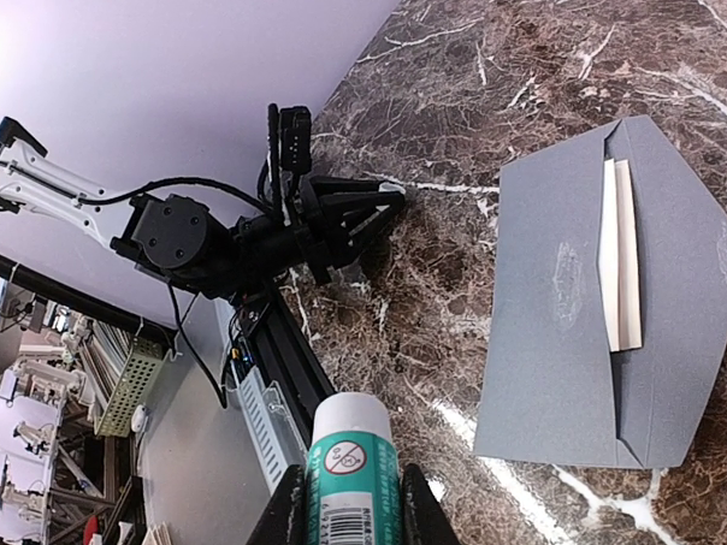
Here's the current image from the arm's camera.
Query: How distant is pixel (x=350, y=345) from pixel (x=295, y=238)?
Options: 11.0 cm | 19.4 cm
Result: 11.0 cm
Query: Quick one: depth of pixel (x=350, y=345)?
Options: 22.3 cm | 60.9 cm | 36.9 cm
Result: 36.9 cm
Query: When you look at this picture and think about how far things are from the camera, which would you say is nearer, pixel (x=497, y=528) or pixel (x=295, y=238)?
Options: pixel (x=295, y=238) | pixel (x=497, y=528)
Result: pixel (x=497, y=528)
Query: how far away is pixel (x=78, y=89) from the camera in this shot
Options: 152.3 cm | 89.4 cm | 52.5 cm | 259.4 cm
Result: 52.5 cm
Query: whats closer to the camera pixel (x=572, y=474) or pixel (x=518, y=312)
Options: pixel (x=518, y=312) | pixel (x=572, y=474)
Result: pixel (x=572, y=474)
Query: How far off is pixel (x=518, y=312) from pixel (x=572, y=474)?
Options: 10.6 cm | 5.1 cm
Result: 10.6 cm
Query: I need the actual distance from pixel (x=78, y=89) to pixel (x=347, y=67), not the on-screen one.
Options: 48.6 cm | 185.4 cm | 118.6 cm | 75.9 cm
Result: 48.6 cm
